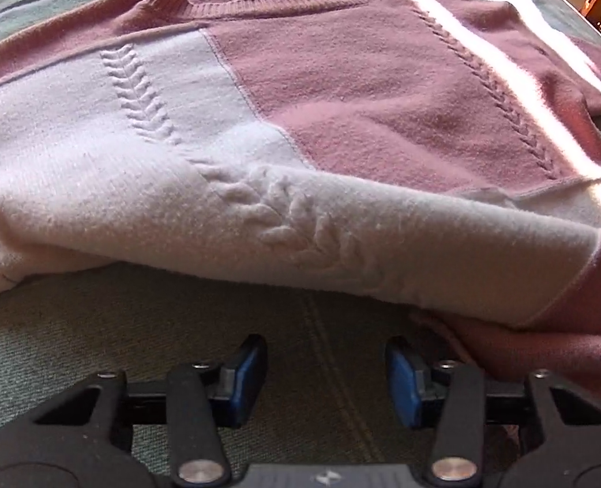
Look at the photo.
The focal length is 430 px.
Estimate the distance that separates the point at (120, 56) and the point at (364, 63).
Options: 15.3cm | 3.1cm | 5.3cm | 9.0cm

15.3cm

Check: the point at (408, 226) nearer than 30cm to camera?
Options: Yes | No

Yes

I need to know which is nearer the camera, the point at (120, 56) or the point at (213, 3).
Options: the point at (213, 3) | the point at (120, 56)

the point at (120, 56)

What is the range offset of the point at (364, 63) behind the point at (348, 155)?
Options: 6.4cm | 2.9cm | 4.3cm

6.4cm

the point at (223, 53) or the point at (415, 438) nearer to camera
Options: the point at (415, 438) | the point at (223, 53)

the point at (415, 438)

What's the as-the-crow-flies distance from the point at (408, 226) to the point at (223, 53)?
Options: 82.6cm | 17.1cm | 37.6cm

17.1cm

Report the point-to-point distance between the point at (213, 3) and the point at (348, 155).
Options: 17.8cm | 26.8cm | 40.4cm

17.8cm

